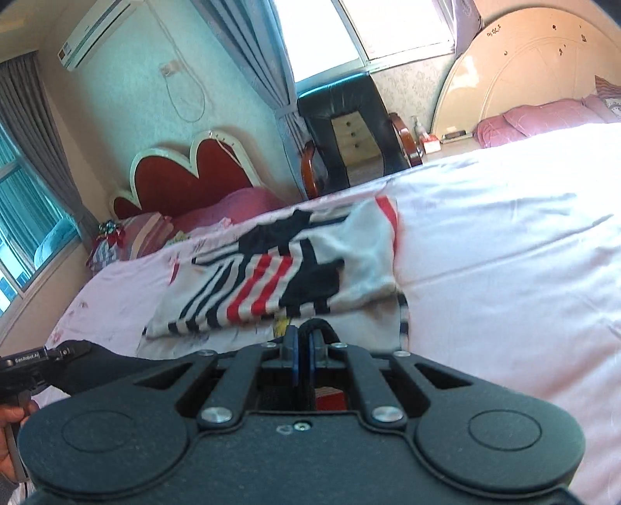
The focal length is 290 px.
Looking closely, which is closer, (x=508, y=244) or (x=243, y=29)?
(x=508, y=244)

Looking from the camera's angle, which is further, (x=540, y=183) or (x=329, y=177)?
(x=329, y=177)

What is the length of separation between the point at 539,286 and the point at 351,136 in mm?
1423

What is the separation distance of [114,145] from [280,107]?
1512mm

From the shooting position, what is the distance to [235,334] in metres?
0.38

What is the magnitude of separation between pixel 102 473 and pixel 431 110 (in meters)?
1.83

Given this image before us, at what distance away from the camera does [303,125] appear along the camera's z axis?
1.49 metres

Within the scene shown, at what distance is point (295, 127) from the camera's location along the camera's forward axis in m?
1.49

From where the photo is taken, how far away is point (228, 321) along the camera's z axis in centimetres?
39.5

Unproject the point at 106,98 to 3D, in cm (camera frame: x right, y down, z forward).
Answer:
(-155.6, -131.3, 159.6)

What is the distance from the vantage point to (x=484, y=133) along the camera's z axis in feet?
4.05

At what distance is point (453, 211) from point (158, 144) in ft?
6.88

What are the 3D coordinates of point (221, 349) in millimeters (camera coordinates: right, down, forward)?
(-112, 114, 370)

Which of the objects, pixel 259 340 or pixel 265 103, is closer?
pixel 259 340

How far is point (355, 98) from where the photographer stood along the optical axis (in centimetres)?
134.3

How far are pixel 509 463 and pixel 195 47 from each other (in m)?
2.02

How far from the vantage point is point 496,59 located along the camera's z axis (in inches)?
40.24

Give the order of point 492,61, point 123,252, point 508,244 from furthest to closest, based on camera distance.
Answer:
1. point 123,252
2. point 492,61
3. point 508,244

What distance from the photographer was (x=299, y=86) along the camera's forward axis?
58.47 inches

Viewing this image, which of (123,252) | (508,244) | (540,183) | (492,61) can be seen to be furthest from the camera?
(123,252)

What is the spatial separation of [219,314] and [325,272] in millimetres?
167

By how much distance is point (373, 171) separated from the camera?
1.38 metres

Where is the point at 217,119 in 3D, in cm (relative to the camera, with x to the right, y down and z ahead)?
(-56.0, -93.8, 164.3)
